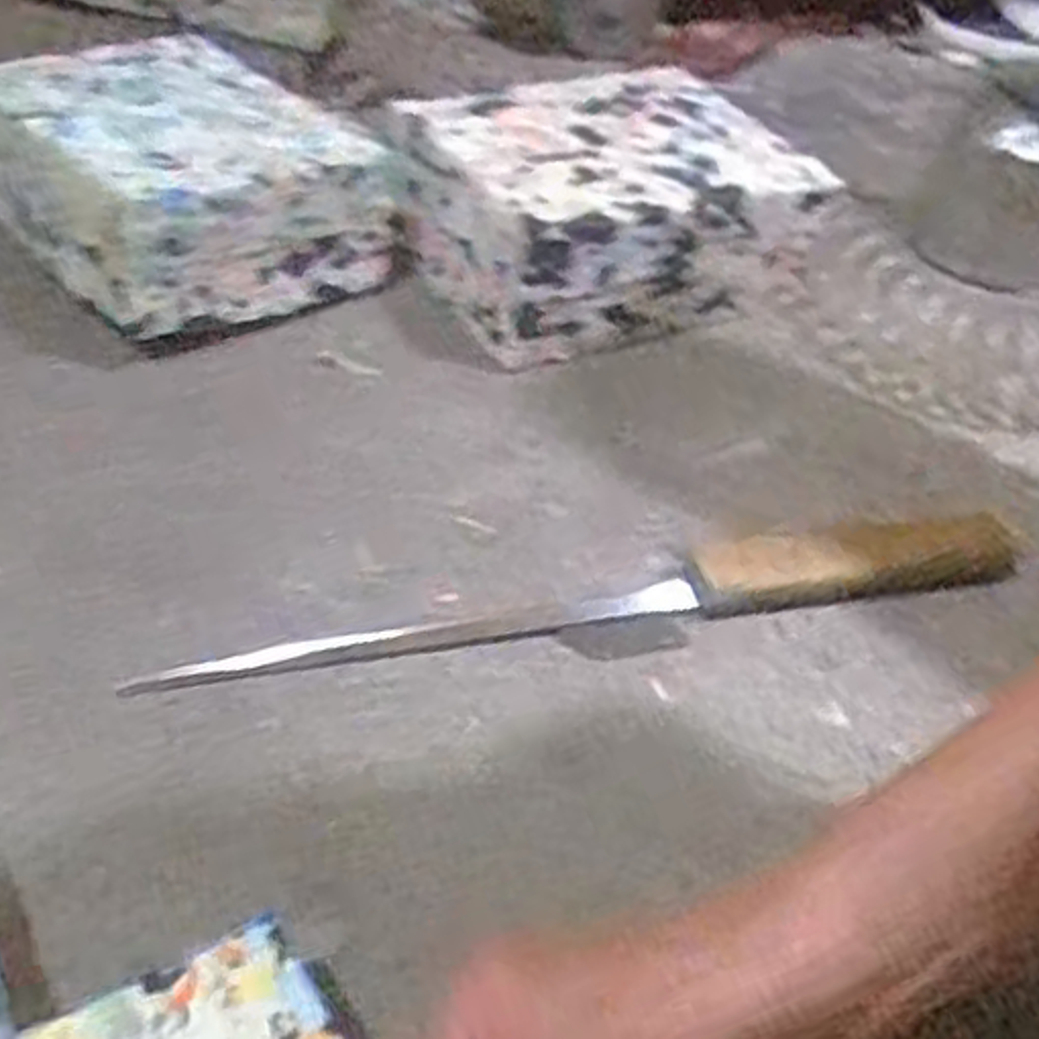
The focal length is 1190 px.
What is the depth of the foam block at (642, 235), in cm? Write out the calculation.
Edges: (406, 243), (846, 185)
Real span ~ 26.5 cm
Span in the image = sqrt((846 - 406)**2 + (243 - 185)**2) = 444 px
Depth = focal length * real span / span in the image = 1190 * 26.5 / 444 = 71.0 cm
